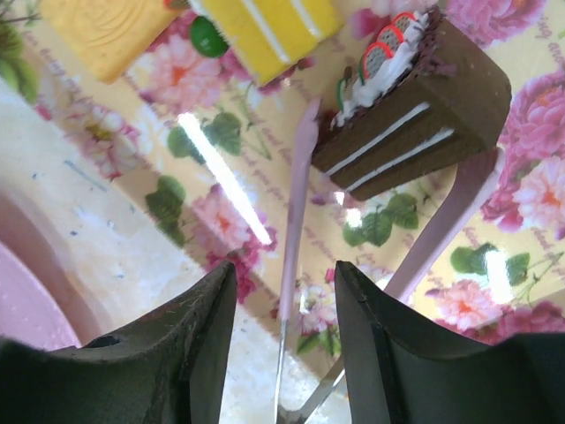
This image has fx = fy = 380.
(1) Is the left half of the image free of the yellow snack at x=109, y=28?
[A] yes
[B] no
Solution: [B] no
(2) Is more or less of the yellow snack found on the photo's left half than on its right half?
[A] less
[B] more
Solution: [B] more
